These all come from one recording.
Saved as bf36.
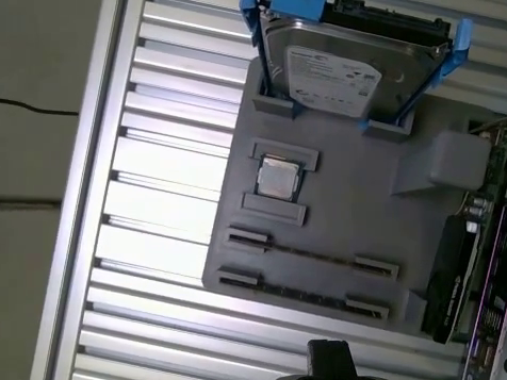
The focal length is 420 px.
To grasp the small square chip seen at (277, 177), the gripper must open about 3.6 cm.
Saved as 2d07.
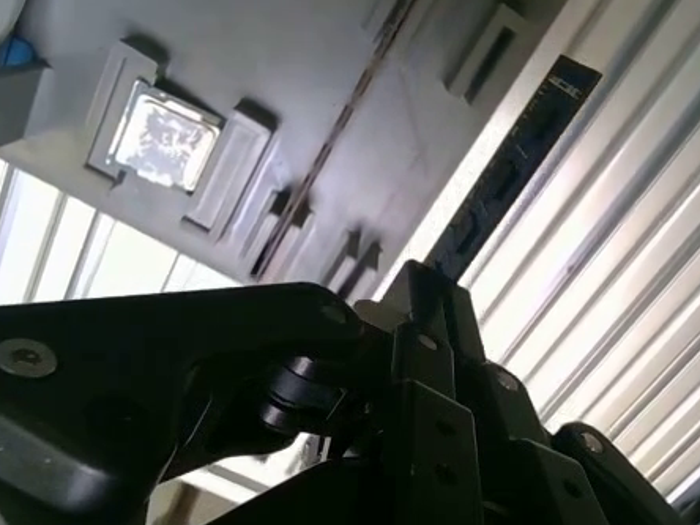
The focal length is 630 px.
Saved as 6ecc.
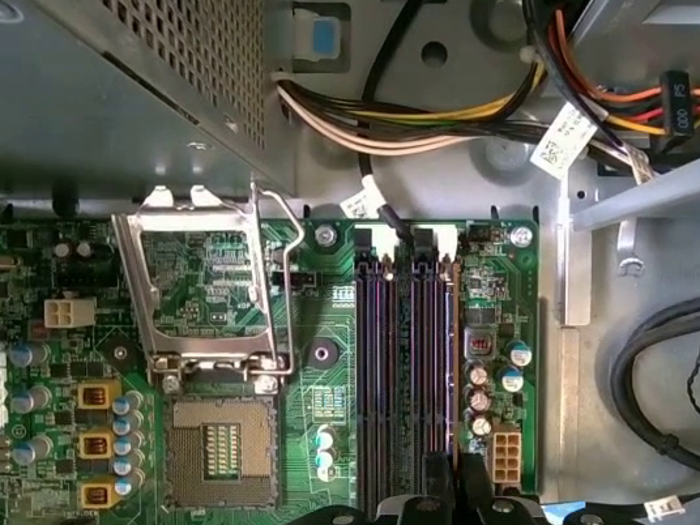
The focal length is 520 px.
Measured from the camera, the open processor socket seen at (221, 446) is 19.2 cm away.
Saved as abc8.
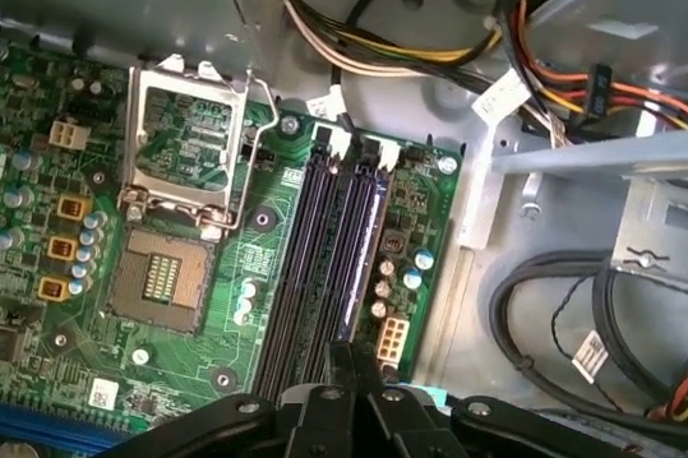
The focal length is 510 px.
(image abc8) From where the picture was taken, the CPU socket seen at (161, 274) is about 22.4 cm away.
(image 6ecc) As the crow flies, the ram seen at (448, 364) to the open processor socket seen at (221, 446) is 9.0 cm.
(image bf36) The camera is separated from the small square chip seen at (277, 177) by 35.3 cm.
